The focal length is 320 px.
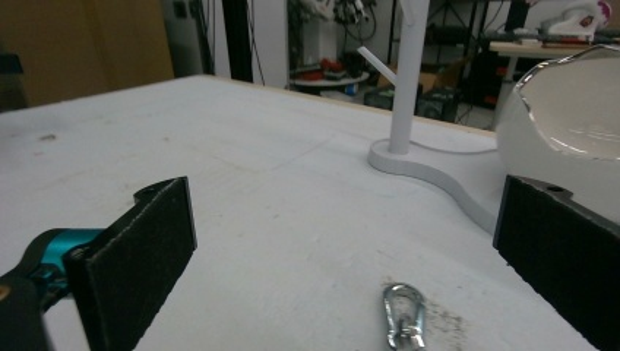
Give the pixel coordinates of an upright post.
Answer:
(408, 75)

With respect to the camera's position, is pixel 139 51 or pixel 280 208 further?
pixel 139 51

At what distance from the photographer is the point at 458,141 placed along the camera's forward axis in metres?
0.37

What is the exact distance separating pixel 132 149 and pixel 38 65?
70.02 inches

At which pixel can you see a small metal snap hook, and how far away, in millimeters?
[405, 313], 173 millimeters

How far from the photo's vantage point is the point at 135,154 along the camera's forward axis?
35.6cm

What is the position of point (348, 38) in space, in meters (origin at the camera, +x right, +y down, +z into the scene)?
(0.394, -1.371, 3.187)

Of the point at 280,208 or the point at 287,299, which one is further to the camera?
the point at 280,208

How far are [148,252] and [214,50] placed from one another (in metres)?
1.86

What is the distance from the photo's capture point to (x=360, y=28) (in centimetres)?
309.1

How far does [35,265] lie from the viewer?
0.200ft

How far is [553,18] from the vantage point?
148.6cm

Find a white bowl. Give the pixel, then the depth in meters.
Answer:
(571, 119), 0.255 meters

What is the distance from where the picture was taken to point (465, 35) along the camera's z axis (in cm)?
264.9

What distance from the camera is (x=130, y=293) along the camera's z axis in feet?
0.20

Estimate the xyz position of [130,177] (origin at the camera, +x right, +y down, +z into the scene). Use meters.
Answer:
(-0.175, 0.003, 0.310)

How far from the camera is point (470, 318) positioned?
0.17 meters

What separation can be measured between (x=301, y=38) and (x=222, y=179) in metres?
3.04

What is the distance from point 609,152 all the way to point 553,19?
1.64m
